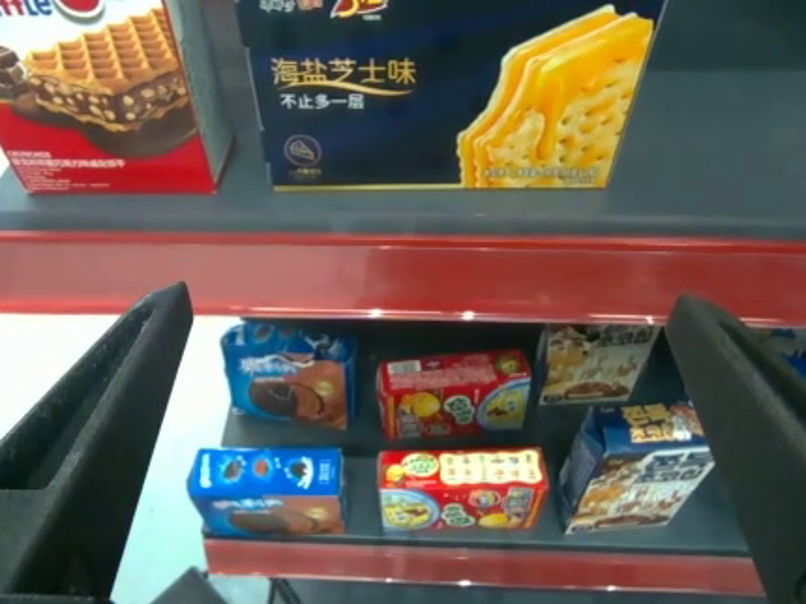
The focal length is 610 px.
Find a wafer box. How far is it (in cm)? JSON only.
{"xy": [445, 92], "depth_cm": 24.0}
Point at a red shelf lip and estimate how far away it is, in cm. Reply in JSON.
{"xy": [537, 278], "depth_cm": 26.9}
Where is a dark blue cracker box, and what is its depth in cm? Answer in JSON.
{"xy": [265, 494], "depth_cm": 49.9}
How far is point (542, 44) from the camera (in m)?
0.226
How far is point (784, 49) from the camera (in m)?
0.348
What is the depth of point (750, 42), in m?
0.353
